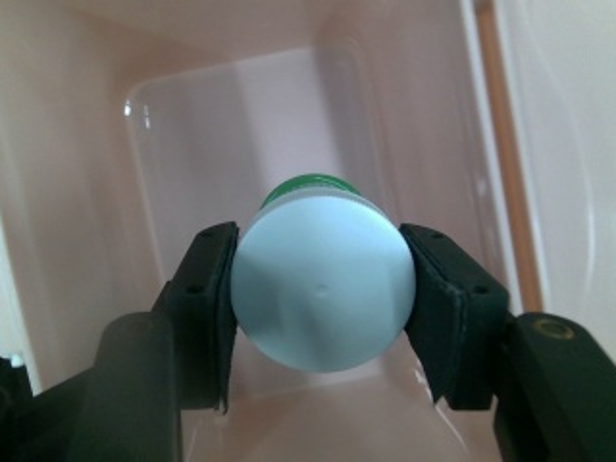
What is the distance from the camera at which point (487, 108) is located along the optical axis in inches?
5.35

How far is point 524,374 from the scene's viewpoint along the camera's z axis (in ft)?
0.213

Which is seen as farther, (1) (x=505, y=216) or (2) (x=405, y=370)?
(2) (x=405, y=370)

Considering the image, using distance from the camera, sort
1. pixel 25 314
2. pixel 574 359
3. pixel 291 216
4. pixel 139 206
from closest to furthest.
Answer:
pixel 574 359 < pixel 291 216 < pixel 25 314 < pixel 139 206

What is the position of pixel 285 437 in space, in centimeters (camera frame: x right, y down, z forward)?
(-1.3, 12.3, 24.7)

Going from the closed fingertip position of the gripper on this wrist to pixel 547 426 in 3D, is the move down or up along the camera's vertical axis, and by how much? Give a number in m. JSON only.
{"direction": "down", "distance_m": 0.019}

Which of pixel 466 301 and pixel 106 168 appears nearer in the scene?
pixel 466 301

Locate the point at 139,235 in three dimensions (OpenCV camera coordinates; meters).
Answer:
(-0.099, 0.003, 0.239)

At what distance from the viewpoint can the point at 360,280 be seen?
0.088 metres

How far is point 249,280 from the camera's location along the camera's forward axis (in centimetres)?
8.7

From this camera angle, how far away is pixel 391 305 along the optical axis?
3.50 inches

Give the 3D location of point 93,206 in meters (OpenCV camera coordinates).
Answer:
(-0.101, -0.011, 0.190)

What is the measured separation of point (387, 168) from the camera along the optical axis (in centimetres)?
25.0

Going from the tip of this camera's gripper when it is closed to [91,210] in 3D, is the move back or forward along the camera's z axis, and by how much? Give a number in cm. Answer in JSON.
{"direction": "forward", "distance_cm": 7.4}

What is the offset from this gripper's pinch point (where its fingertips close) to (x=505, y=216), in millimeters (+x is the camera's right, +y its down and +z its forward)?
(62, -11, 27)

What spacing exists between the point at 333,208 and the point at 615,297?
0.155m

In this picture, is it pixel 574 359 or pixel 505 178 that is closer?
pixel 574 359

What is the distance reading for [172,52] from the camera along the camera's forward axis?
0.716 feet

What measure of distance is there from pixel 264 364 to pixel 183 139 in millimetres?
149

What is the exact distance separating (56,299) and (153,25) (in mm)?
127

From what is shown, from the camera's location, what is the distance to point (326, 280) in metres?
0.087

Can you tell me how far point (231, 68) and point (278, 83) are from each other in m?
0.029

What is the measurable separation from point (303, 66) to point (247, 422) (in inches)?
8.58

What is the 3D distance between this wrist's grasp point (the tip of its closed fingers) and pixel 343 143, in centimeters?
15.1

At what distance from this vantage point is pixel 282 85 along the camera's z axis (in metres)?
0.247

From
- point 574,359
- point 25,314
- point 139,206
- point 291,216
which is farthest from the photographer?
point 139,206

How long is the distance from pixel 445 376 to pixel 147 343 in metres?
0.053
